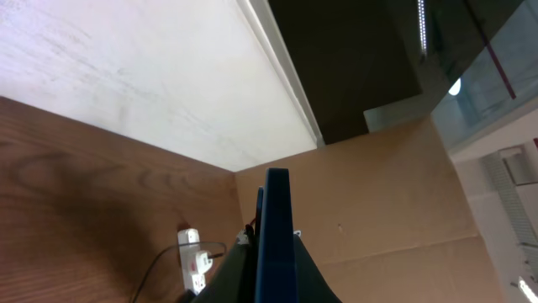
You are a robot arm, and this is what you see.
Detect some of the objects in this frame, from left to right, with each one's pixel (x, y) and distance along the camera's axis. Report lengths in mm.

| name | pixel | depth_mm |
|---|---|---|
| white power strip | [196, 283] | 639 |
| cardboard box | [384, 215] | 912 |

